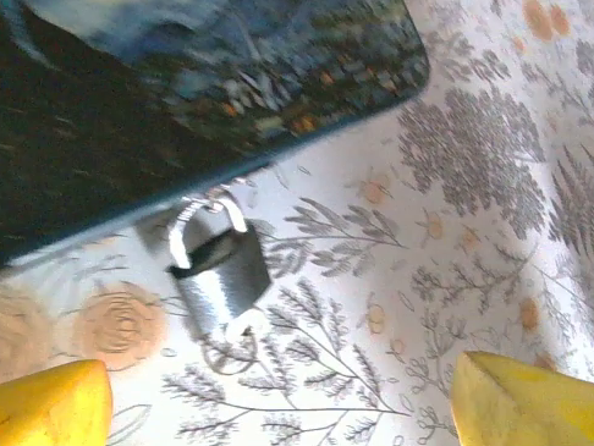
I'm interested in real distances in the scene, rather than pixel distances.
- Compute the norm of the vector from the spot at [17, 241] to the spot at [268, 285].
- Approximately 10.3cm.
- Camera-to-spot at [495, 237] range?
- Approximately 29.9cm.
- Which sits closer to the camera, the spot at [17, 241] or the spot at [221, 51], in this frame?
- The spot at [17, 241].
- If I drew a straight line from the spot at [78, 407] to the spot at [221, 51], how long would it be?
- Approximately 8.5cm.
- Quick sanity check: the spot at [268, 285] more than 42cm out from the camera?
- Nope.
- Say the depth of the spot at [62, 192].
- Approximately 8.9cm.
